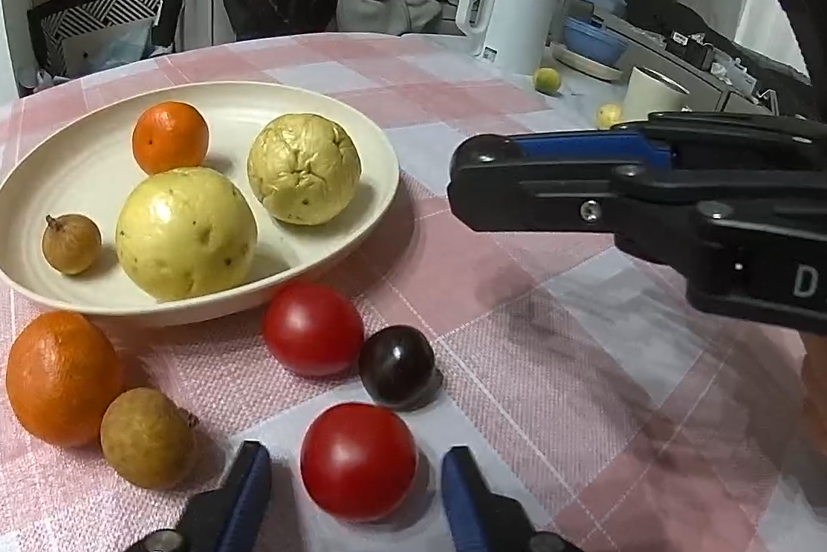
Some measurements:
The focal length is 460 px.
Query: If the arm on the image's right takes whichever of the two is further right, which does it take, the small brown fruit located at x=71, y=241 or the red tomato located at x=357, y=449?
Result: the red tomato
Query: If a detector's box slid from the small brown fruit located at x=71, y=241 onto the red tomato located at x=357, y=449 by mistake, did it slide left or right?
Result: right
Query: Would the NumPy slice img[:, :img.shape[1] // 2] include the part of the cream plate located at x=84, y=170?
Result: yes
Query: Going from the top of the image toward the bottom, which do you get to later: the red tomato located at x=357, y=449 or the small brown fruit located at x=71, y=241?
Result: the red tomato
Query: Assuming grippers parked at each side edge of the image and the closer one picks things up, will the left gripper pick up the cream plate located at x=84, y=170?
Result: yes
